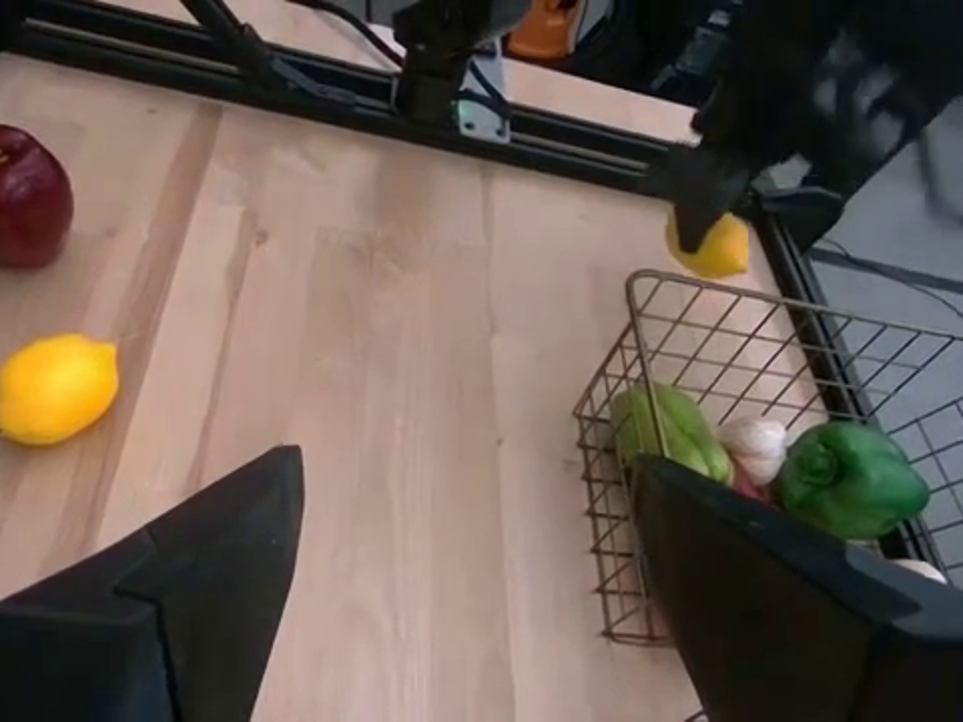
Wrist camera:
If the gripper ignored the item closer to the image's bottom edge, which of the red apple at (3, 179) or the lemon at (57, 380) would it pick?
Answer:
The red apple.
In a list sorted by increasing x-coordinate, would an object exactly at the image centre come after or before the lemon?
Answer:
After.
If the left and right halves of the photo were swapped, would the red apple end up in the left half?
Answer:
No.
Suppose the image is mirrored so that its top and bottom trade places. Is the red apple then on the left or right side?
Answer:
Left.
